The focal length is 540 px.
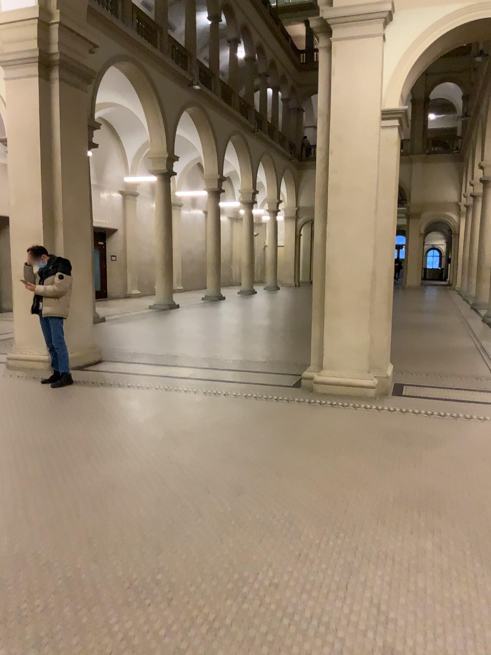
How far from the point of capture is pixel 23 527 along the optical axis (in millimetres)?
3111

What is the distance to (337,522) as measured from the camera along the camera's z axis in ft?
10.5

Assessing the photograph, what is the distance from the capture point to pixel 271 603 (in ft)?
8.05

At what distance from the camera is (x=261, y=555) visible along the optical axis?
9.34 ft

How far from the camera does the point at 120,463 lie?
13.4ft

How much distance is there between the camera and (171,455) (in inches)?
168

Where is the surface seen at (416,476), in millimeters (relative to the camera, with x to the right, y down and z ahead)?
(1240, 1119, 3910)

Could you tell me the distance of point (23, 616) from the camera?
236 centimetres

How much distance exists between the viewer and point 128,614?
2.37m

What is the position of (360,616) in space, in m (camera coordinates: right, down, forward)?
(0.51, 1.29, 2.37)

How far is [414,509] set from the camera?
3.39 metres

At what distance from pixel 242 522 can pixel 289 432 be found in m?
1.72

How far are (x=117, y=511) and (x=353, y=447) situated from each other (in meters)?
2.04

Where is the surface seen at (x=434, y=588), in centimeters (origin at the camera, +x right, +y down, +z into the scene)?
(90, 127, 258)

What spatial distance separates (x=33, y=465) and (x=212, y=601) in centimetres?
210
